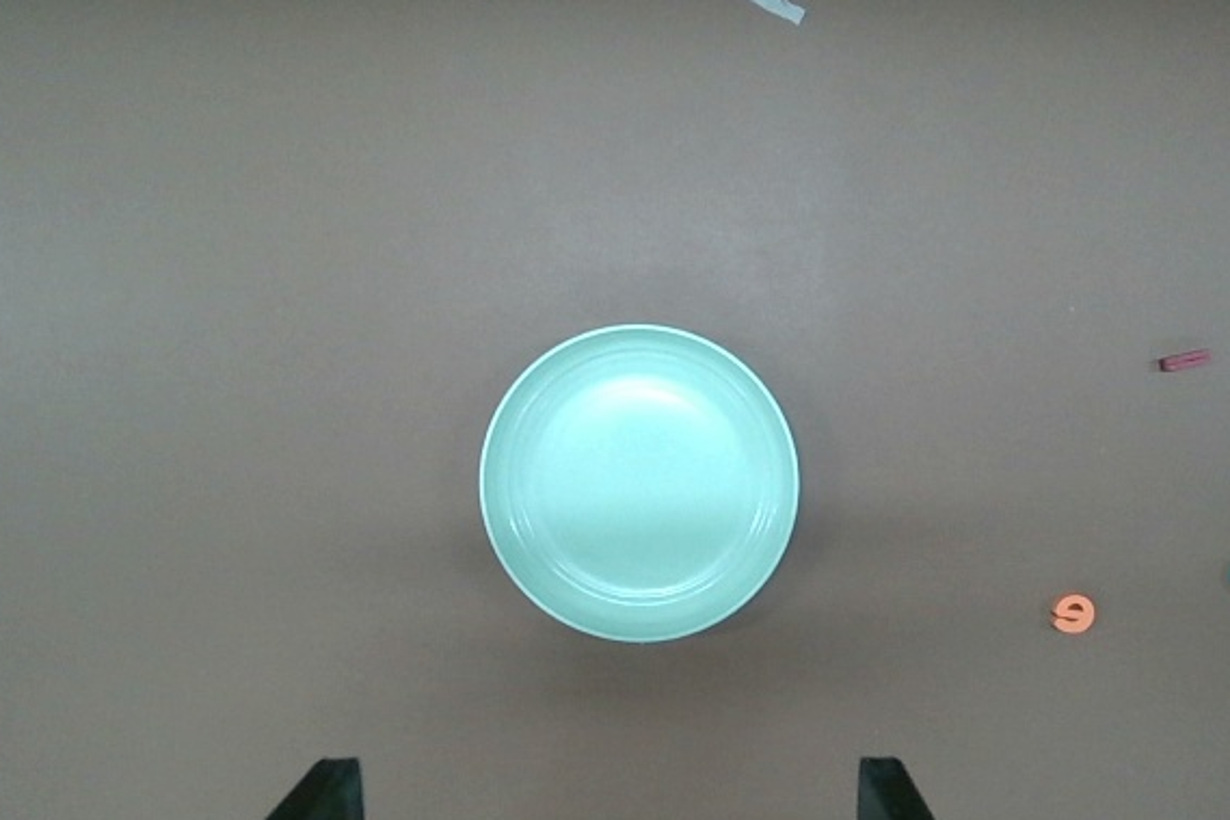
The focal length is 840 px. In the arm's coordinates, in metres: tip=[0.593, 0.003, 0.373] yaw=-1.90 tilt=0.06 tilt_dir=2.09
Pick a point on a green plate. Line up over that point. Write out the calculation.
Green plate: at (638, 455)
Where the gripper would land: (673, 479)
Gap right in the picture ≈ -0.021 m
Gap up in the picture ≈ 0.016 m
Picture right, in the arm's axes = (cos(yaw), sin(yaw)) = (cos(-1.90), sin(-1.90)) = (-0.323, -0.946)
Picture up, in the arm's axes = (-sin(yaw), cos(yaw)) = (0.946, -0.323)
Move = gap right × picture right + gap up × picture up = -0.021 × (-0.323, -0.946) + 0.016 × (0.946, -0.323) = (0.022, 0.015) m
Target = tip + move = (0.593, 0.003) + (0.022, 0.015) = (0.615, 0.018) m
Distance to move = √(0.022² + 0.015²) = 0.027 m
Lined up to begin with (within 0.02 m)? 0.027 ≥ 0.02, so no
